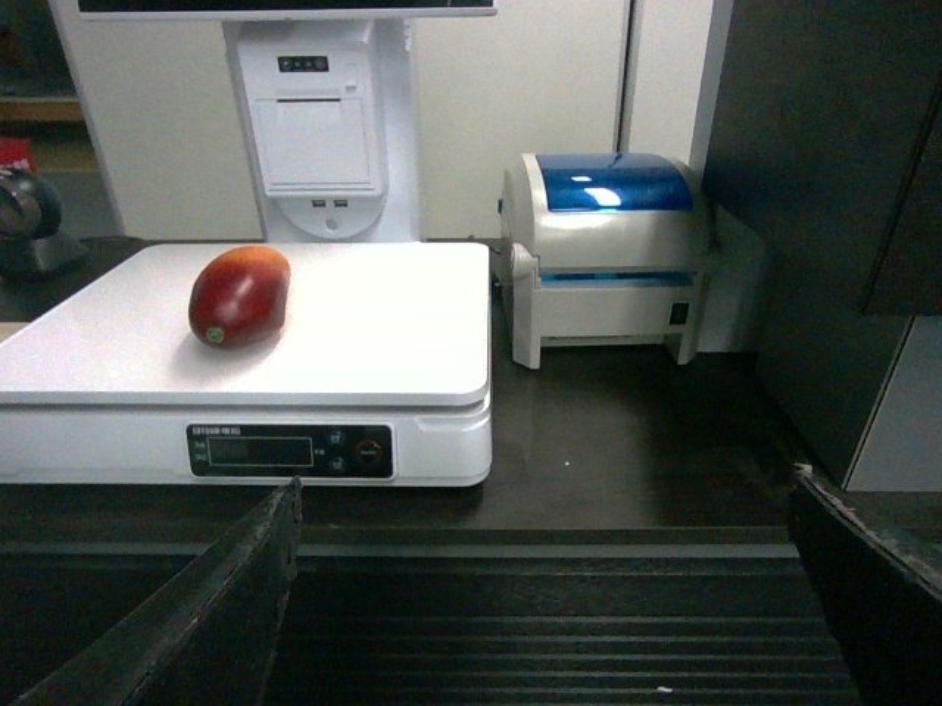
The dark red mango lies roughly 0.335 meters from the fingertips.
